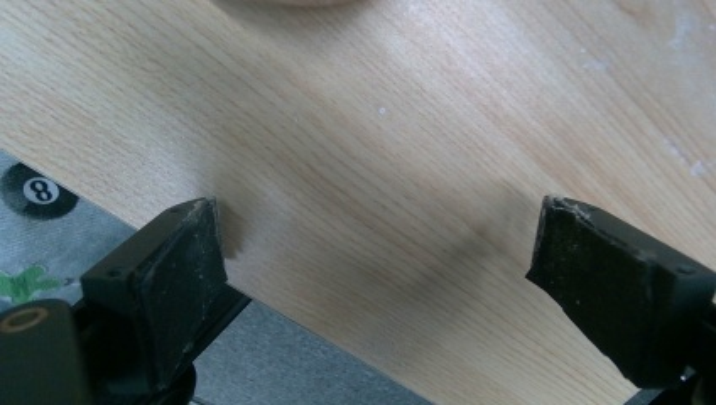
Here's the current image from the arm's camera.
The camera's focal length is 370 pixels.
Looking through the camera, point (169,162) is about 0.095 meters away.
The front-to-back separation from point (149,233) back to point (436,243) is 0.036 meters.
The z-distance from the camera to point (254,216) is 0.100 meters.
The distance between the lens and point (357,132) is 0.095 meters.
